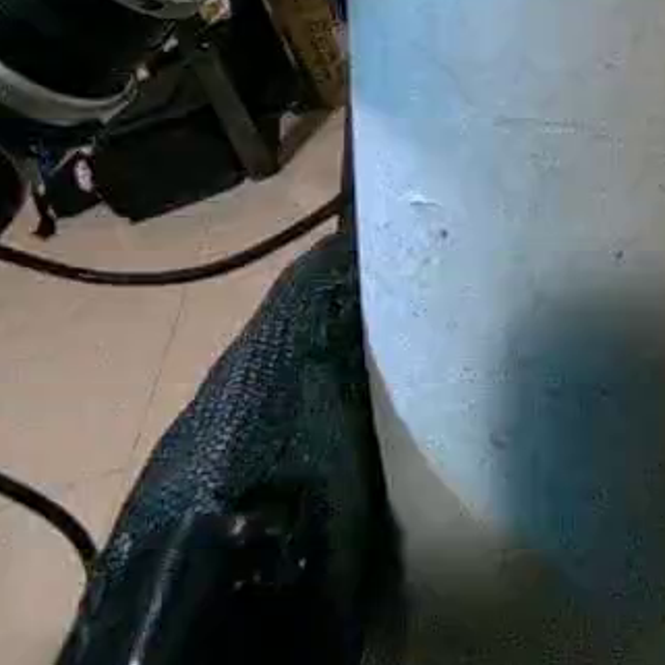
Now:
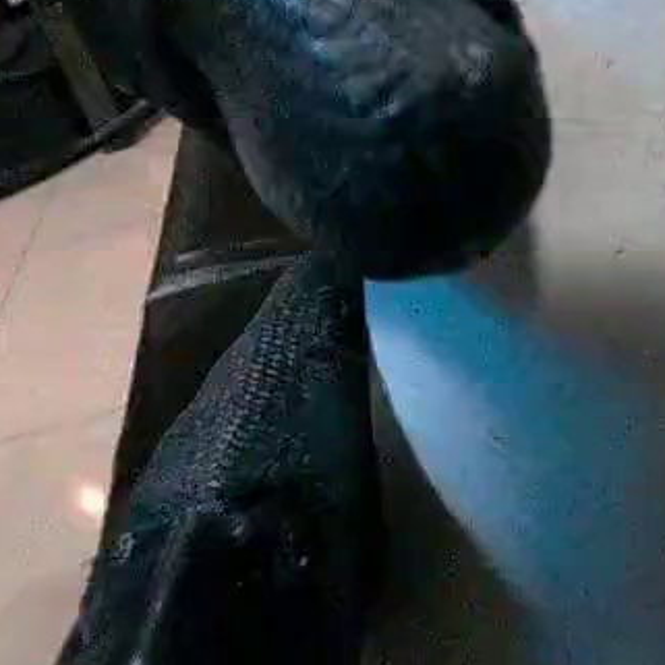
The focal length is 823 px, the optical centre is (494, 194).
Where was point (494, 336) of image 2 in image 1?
moved
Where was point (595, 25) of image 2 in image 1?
moved
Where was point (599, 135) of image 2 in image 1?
moved
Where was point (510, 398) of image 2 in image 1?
moved
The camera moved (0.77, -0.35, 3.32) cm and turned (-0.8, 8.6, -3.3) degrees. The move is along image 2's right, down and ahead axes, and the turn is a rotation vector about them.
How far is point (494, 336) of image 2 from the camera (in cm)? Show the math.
Match in image 1: it moved, so can't triangulate
Depth by eye ≈ 6.9 cm
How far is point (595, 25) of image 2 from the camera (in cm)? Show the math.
Match in image 1: it moved, so can't triangulate
Depth by eye ≈ 6.3 cm
